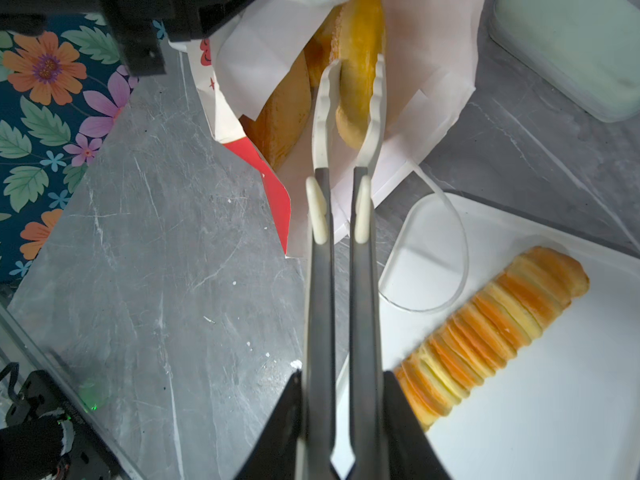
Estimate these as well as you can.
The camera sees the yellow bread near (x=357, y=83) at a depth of 17.0cm.
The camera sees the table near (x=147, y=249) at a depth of 40.5cm.
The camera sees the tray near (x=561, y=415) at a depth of 20.9cm.
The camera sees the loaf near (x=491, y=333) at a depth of 21.1cm.
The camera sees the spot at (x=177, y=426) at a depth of 33.1cm.
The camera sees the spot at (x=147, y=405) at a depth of 35.0cm.
